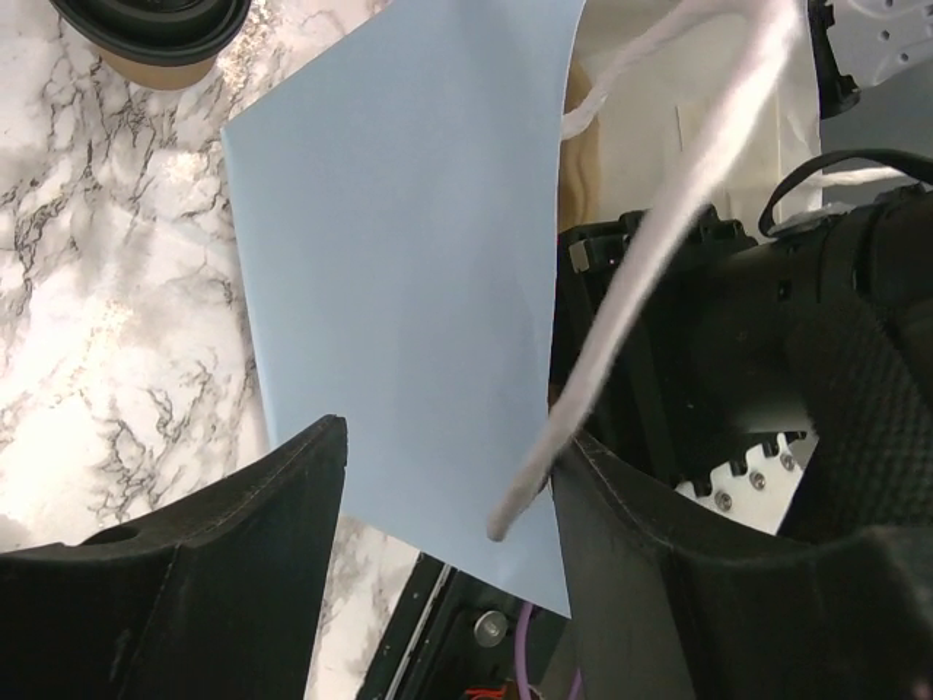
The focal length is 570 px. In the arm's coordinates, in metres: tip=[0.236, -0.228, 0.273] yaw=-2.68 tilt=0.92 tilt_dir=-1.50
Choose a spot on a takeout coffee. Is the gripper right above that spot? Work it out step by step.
Takeout coffee: at (164, 44)
Where the gripper would land: (289, 370)
Error right in the image ≈ -0.068 m
Error up in the image ≈ 0.155 m
Image right, in the arm's axes = (cos(yaw), sin(yaw)) = (cos(-2.68), sin(-2.68)) = (-0.895, -0.445)
Image up, in the arm's axes = (-sin(yaw), cos(yaw)) = (0.445, -0.895)
Move = error right * image right + error up * image up = -0.068 * (-0.895, -0.445) + 0.155 * (0.445, -0.895) = (0.130, -0.108) m
Goal = tip + move = (0.236, -0.228) + (0.130, -0.108) = (0.366, -0.336) m
Distance to move = sqrt(0.130^2 + (-0.108)^2) = 0.169 m
Lined up (within 0.02 m)? 0.169 >= 0.02, so no
